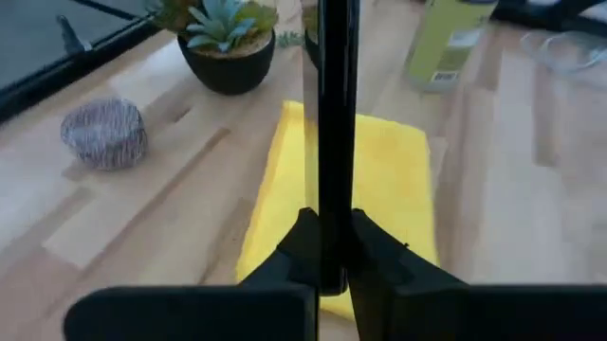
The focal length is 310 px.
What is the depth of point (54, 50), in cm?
38.1
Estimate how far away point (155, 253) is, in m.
0.245
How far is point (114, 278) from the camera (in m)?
0.232
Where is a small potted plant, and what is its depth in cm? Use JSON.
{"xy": [222, 27], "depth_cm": 28.2}
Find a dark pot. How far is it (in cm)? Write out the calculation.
Position in the image: (230, 76)
Endpoints: (189, 66), (270, 62)
Size in pixels = √((270 - 189)² + (66 - 62)²) = 81 px
Real size ≈ 8.5 cm
Depth = focal length × real size / size in pixels = 310 × 8.5 / 81 = 32.5 cm
